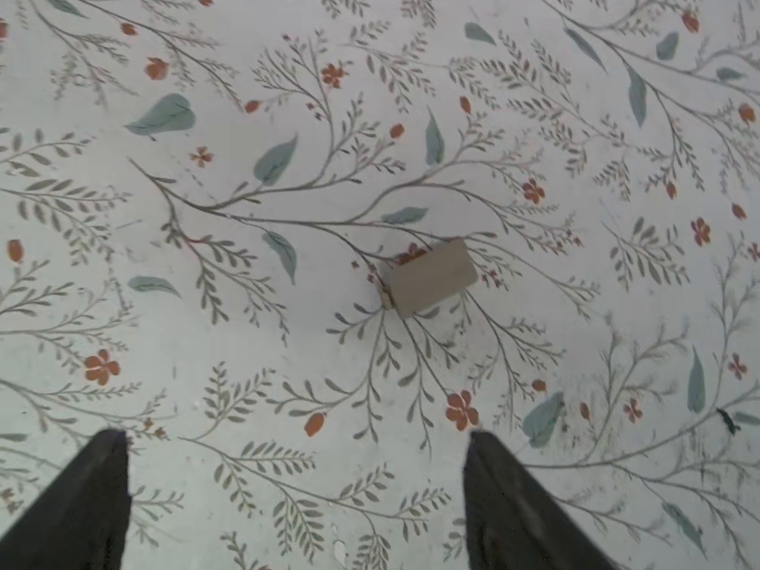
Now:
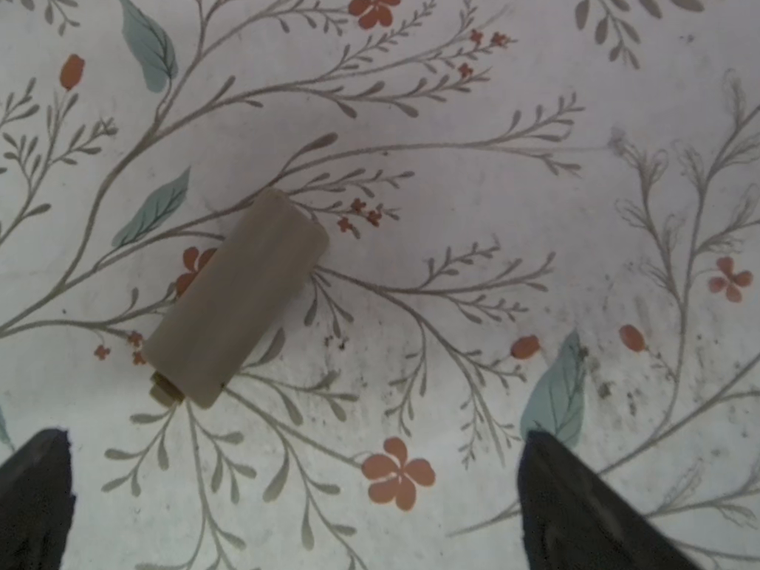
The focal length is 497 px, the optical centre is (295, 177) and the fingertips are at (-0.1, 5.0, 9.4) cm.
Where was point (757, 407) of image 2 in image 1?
[624, 477]
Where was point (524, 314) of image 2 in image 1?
[544, 369]
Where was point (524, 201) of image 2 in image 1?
[562, 318]
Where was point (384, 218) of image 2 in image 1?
[502, 286]
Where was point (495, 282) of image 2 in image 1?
[537, 347]
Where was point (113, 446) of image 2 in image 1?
[340, 312]
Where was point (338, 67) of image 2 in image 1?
[508, 207]
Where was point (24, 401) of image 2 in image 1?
[309, 264]
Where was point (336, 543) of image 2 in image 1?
[422, 426]
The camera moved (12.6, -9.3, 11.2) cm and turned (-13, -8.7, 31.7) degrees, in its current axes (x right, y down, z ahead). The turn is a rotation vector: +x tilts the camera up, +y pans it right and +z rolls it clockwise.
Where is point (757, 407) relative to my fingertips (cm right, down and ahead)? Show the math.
In image 1: (624, 477)
Lens distortion: small
Corrected for the turn = (624, 477) rotated by (13, 8.7, -31.7) degrees = (807, 131)
Parallax in y = 131 - 407 = -276 px
Pixels from centre = 131 - 177 = -46 px
Depth = (focal length * move down - pixels from centre * move ahead) / parallax = (497 * (-9.3) - (-46) * 11.2) / (-276) = (-4622.1 - (-515.2)) / (-276) = -4106.9 / (-276) = 14.9 cm
Right of the camera ~ 13.9 cm
Down from the camera ~ 6.5 cm
From the fingertips = (right, down, depth) - fingertips = (13.9, 6.5, 14.9) - (-0.1, 5.0, 9.4) = (14.0, 1.5, 5.5) cm
Between the fingers? no
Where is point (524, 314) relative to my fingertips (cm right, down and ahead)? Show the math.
In image 1: (544, 369)
Lens distortion: small
Corrected for the turn = (544, 369) rotated by (13, 8.7, -31.7) degrees = (675, 78)
Parallax in y = 78 - 314 = -236 px
Pixels from centre = 78 - 177 = -99 px
Depth = (focal length * move down - pixels from centre * move ahead) / parallax = (497 * (-9.3) - (-99) * 11.2) / (-236) = (-4622.1 - (-1108.8)) / (-236) = -3513.3 / (-236) = 14.9 cm
Right of the camera ~ 6.9 cm
Down from the camera ~ 3.9 cm
From the fingertips = (right, down, depth) - fingertips = (6.9, 3.9, 14.9) - (-0.1, 5.0, 9.4) = (7.0, -1.1, 5.5) cm
Between the fingers? no
